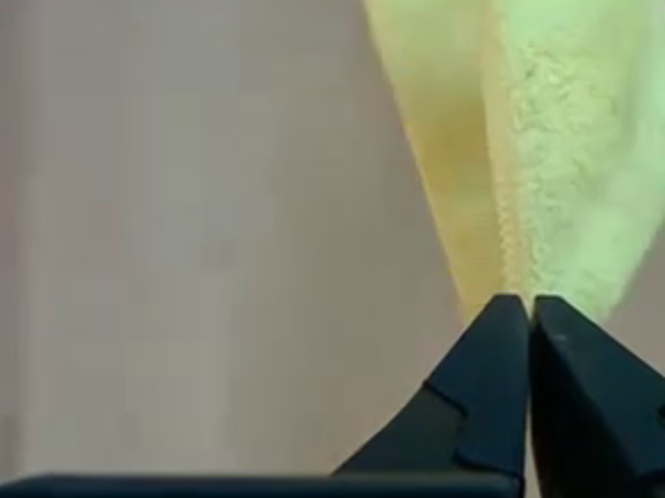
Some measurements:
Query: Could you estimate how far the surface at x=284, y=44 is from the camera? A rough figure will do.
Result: 35 cm.
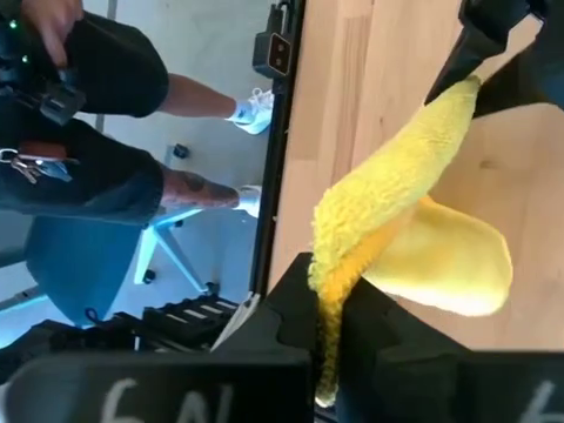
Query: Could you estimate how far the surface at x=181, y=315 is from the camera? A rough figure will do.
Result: 66 cm.
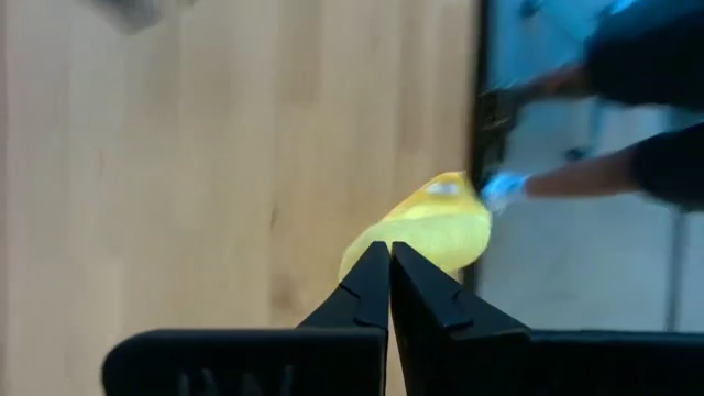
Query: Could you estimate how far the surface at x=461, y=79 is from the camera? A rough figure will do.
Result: 44 cm.
